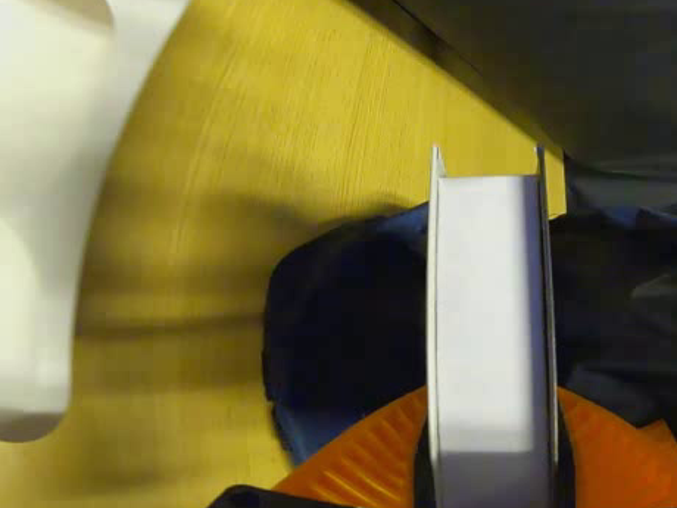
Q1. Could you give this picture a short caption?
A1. A book-like white block with thin raised edges stands out above a yellowish wood-grain surface.

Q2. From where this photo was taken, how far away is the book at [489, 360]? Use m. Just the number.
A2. 0.114

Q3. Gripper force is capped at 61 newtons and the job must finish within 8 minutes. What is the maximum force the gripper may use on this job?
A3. The gripper force is capped at 61 newtons.

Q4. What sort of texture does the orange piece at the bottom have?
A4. It has a row of ridges running along its curved edge.

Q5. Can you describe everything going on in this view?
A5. A yellowish wood-grain surface fills much of the view, with a curved white object along the left side and a dark panel at the upper right. Toward the right is a pale, book-like block with thin edges standing up on both sides. Behind and below it are a dark blue shape and a ribbed orange piece.

